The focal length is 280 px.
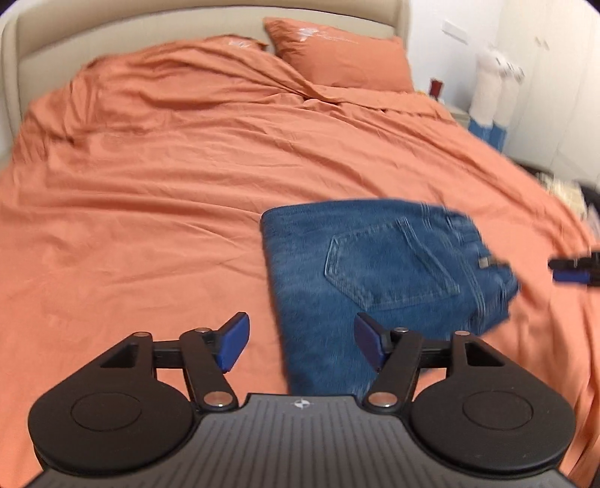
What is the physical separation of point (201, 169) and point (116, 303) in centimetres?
27.6

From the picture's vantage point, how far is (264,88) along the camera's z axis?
2.357 feet

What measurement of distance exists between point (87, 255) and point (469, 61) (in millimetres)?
2427

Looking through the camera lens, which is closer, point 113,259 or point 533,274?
point 113,259

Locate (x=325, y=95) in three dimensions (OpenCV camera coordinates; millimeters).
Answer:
(86, -492, 778)

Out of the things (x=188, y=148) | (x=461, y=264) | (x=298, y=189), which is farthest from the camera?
(x=188, y=148)

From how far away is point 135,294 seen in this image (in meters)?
0.29

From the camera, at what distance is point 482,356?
0.243ft

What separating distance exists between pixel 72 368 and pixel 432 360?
1.053 ft

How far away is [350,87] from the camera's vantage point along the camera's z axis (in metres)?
0.90

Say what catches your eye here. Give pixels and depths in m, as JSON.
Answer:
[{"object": "orange bed sheet", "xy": [150, 225], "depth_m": 0.355}]

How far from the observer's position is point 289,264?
33.2 cm

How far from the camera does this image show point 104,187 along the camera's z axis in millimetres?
386

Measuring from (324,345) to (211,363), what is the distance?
0.638ft

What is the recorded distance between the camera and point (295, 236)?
36.3cm

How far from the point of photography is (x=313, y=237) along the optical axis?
0.36 meters

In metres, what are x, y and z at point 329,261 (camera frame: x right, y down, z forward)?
(0.036, 0.012, 0.326)

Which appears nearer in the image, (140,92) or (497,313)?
(497,313)
